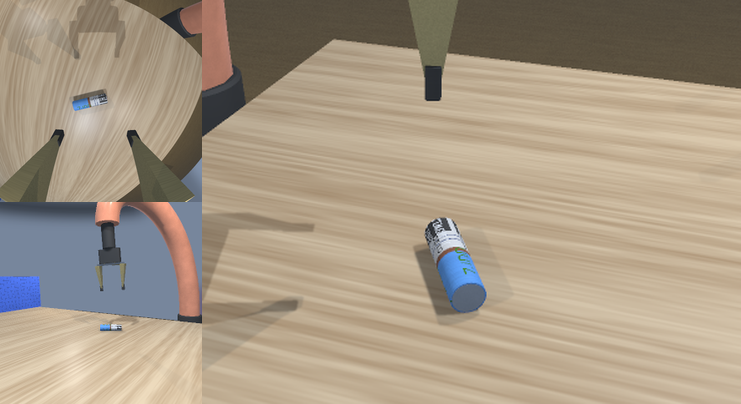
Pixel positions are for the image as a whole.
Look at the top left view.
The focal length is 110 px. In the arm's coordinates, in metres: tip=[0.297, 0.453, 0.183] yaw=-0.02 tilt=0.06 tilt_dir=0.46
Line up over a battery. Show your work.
Battery: pixel (90, 102)
Spot straight below the gripper: (92, 99)
Offset right in the image ≈ -0.005 m
Offset up in the image ≈ -0.005 m
Image right, in the arm's axes = (cos(yaw), sin(yaw)) = (cos(-0.02), sin(-0.02)) = (1.000, -0.020)
Image up, in the arm's axes = (-sin(yaw), cos(yaw)) = (0.020, 1.000)
Move = offset right * image right + offset up * image up = -0.005 * (1.000, -0.020) + (-0.005) * (0.020, 1.000) = (-0.005, -0.005) m
Target = tip + move = (0.297, 0.453) + (-0.005, -0.005) = (0.292, 0.448) m
Length of the move = sqrt((-0.005)^2 + (-0.005)^2) = 0.007 m
Lined up before the move (within 0.02 m)? 0.007 < 0.02, so yes
